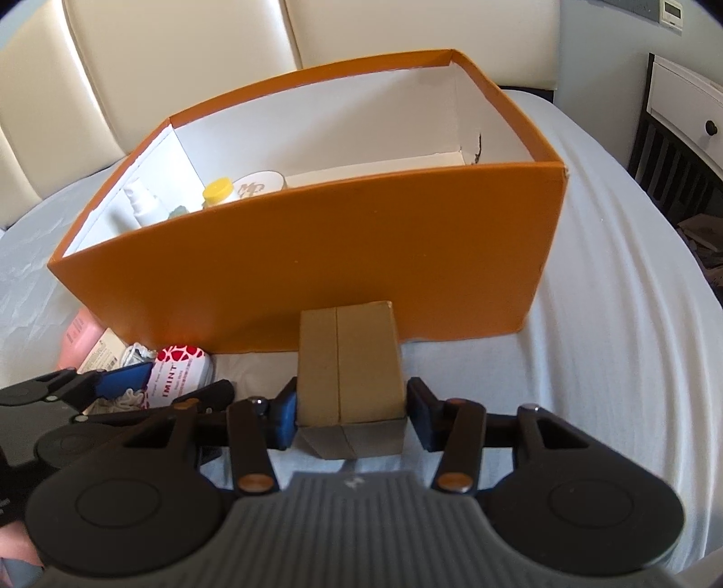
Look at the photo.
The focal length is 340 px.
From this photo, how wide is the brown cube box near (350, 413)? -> It's about 4 cm across.
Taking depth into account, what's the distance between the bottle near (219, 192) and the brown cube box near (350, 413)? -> Close to 16 cm.
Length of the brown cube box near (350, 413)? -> 6 cm, roughly.
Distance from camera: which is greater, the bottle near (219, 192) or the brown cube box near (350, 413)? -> The bottle is further.
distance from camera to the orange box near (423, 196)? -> It's 11 cm away.
